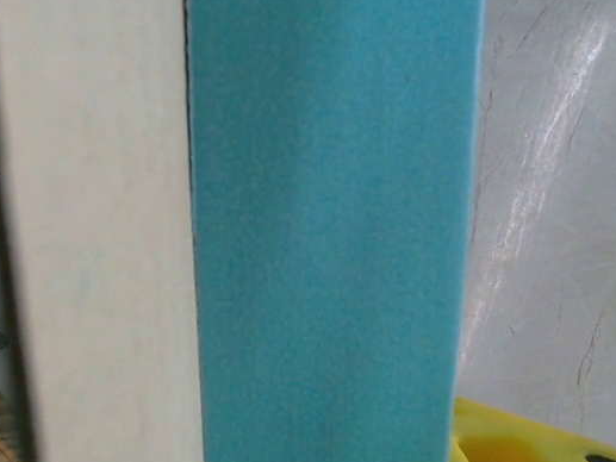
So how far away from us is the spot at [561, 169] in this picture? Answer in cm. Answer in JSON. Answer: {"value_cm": 17.5}
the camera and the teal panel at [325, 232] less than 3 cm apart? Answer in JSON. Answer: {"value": false}
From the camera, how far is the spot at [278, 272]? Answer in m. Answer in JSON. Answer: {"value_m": 0.057}
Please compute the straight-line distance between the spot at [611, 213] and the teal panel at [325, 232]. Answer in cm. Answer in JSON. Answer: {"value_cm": 16.9}
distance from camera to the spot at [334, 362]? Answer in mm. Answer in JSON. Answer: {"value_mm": 59}
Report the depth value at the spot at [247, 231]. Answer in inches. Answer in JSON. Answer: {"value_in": 2.2}
